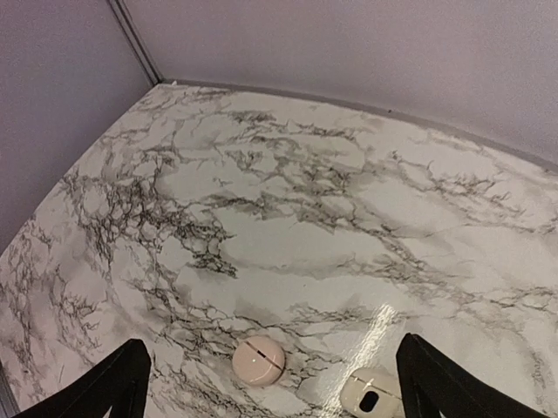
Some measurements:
[INFO] farther object (point column 64, row 102 | the closed case at column 259, row 360): point column 64, row 102
[INFO] camera-to-point column 326, row 39 distance: 16 inches
[INFO] Euclidean distance the closed case at column 259, row 360 to point column 326, row 39: 18 inches
[INFO] farther from lens, point column 268, row 14 or point column 503, row 279: point column 268, row 14
[INFO] point column 503, row 279 to point column 123, row 252 straight line: 19 inches
[INFO] point column 161, row 383 vs point column 123, row 252 farther: point column 123, row 252
